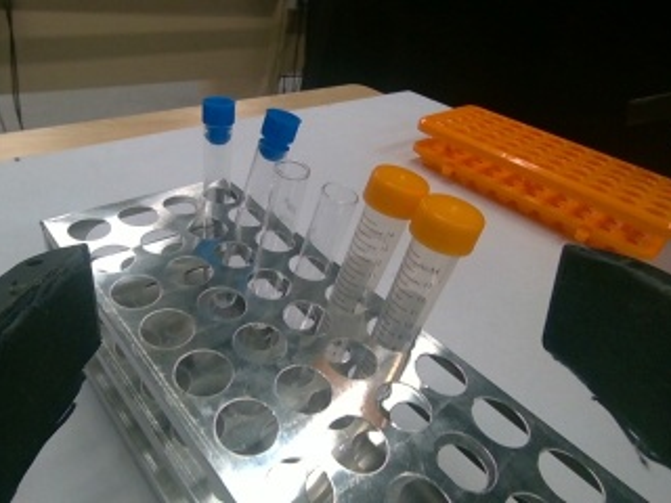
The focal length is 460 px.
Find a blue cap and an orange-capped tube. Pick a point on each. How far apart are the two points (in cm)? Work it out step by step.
Blue cap: at (279, 120), depth ≈ 19.7 cm
Orange-capped tube: at (397, 187), depth ≈ 15.1 cm
Offset in the image plane ≈ 5.2 cm
Depth offset = 19.7 - 15.1 = 4.6 cm
Straight-line distance = sqrt(offset in the image plane^2 + depth offset^2) = sqrt(5.2^2 + 4.6^2) = 6.9 cm
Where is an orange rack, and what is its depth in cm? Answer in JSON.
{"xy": [613, 204], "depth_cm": 37.2}
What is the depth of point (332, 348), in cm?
16.8
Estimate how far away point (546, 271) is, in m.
0.36
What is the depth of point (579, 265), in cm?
8.5
